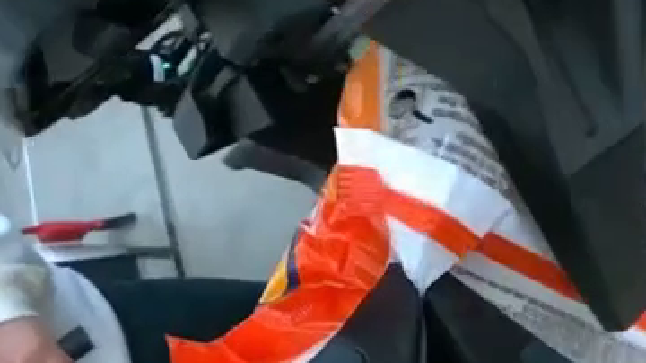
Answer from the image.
What depth does the camera see pixel column 280, row 106 at?
1) 41 millimetres
2) 64 millimetres
3) 160 millimetres
4) 101 millimetres
=> 3
Distance of pixel column 370, row 272 from camera < 200 millimetres?
1) Yes
2) No
=> 1
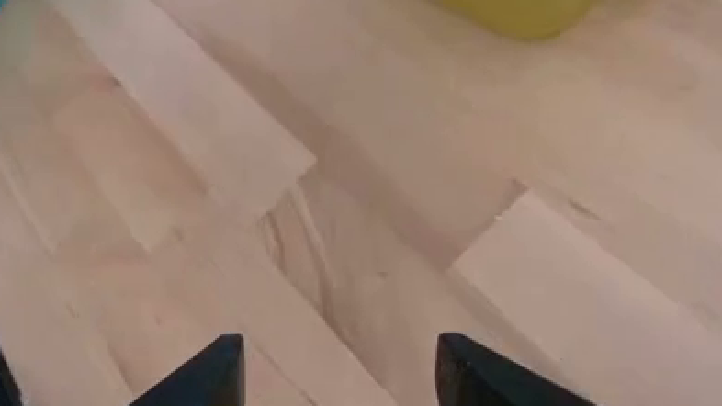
What depth does the camera see pixel column 118, row 226 at?
1) 455 millimetres
2) 299 millimetres
3) 197 millimetres
4) 692 millimetres
=> 2
Distance of pixel column 305, row 168 from camera < 650 millimetres?
1) Yes
2) No
=> 1
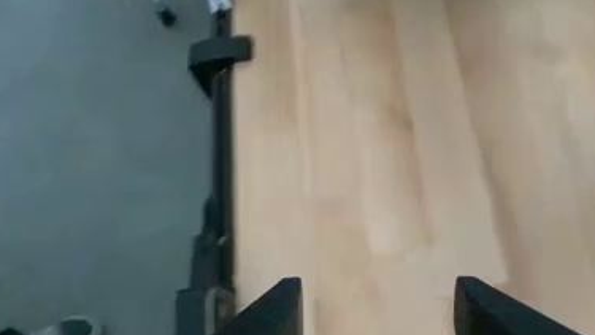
What depth does the camera see pixel column 445, row 151 at?
1) 399 millimetres
2) 212 millimetres
=> 1
Distance of pixel column 57, row 77 from camera < 860 millimetres?
1) No
2) Yes
=> 1
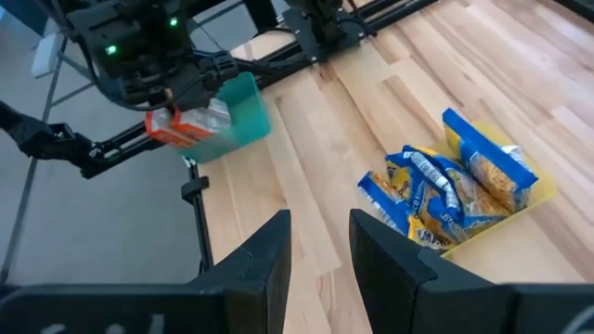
What depth does the camera see pixel column 340, row 258 at?
1) 944 millimetres
2) 202 millimetres
3) 436 millimetres
4) 93 millimetres
=> 3
Distance of pixel column 291, row 16 from camera < 1400 millimetres?
1) No
2) Yes
=> 2
